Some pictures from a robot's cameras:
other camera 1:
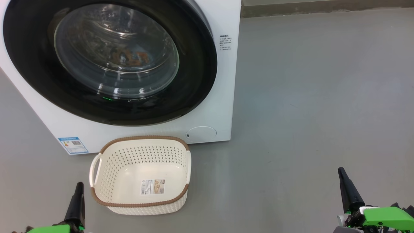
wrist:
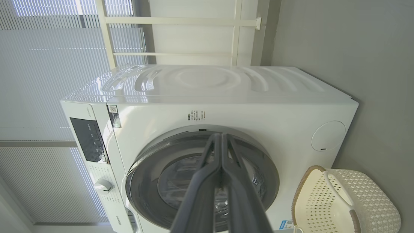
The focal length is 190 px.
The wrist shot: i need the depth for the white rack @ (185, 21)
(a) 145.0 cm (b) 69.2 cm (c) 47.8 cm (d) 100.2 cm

(d) 100.2 cm

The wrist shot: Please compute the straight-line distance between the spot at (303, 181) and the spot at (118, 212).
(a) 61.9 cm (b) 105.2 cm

(a) 61.9 cm

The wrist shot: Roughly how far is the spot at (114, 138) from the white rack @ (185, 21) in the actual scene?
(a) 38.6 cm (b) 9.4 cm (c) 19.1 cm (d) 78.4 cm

(d) 78.4 cm

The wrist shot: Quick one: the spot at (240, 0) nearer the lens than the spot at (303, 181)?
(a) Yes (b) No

(b) No

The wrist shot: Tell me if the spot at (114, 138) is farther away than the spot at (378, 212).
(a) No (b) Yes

(b) Yes

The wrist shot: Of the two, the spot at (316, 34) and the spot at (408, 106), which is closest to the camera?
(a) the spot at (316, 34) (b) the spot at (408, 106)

(b) the spot at (408, 106)

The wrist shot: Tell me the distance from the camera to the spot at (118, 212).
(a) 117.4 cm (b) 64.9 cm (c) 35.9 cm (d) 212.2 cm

(b) 64.9 cm

